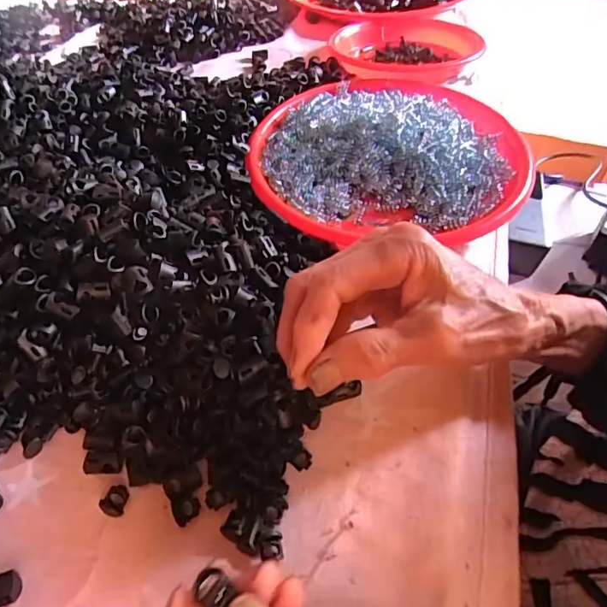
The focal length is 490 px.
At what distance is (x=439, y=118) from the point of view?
0.432 m

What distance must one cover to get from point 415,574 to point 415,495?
0.113 ft

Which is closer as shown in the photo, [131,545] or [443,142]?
[131,545]

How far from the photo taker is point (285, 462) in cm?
27.4

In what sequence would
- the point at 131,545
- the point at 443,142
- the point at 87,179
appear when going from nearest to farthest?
1. the point at 131,545
2. the point at 87,179
3. the point at 443,142

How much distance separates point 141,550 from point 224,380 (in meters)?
0.091

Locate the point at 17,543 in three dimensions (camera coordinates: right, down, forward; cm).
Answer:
(-14.7, 12.1, 25.5)

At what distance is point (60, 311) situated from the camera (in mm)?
276

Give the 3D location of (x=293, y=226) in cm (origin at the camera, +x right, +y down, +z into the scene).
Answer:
(-0.8, -5.8, 35.8)

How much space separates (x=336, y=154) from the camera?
40.0 centimetres

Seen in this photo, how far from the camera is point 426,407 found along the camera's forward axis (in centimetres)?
29.9

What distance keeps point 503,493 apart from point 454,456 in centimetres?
3.5

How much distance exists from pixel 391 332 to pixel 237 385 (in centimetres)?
9.8

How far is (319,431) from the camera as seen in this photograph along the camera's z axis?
0.287 metres

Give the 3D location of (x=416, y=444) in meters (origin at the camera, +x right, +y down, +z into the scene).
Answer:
(0.061, 0.075, 0.284)

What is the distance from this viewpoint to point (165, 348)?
0.916 feet

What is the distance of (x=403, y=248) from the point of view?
228 mm

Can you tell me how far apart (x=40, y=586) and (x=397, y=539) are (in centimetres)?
17.4

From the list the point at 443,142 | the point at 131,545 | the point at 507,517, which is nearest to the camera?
the point at 131,545

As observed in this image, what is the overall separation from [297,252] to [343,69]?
0.852 feet

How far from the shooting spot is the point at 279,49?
1.865 ft

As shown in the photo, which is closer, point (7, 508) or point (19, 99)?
point (7, 508)
